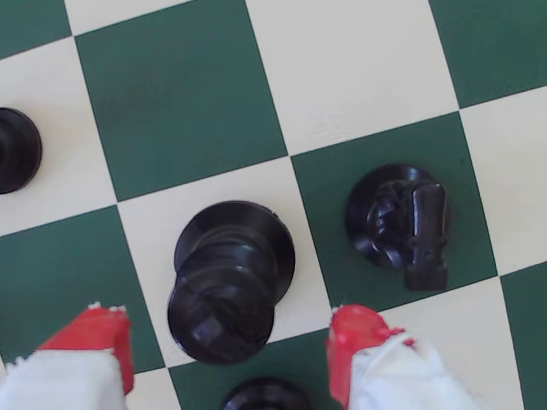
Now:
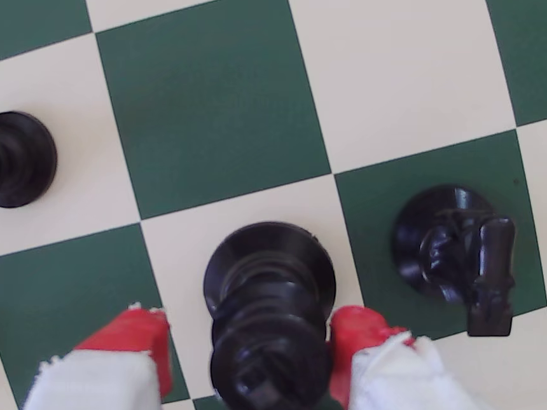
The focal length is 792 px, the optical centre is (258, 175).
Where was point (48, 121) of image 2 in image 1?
[33, 115]
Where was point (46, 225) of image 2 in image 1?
[33, 210]
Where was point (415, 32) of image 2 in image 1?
[362, 26]
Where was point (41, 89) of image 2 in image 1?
[27, 88]
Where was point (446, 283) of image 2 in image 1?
[391, 249]
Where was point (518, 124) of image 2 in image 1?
[461, 106]
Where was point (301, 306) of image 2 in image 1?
[253, 265]
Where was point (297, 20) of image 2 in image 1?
[253, 19]
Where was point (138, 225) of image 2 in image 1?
[115, 207]
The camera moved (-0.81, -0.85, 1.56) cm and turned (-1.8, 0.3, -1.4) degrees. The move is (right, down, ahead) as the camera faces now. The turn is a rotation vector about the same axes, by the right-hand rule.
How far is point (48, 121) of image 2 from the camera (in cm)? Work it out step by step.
Match in image 1: (33, 115)
Lens distortion: too large to triangulate
Depth ≈ 14.8 cm
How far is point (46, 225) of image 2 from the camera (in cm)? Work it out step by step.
Match in image 1: (33, 210)
Lens distortion: too large to triangulate
Depth ≈ 15.0 cm
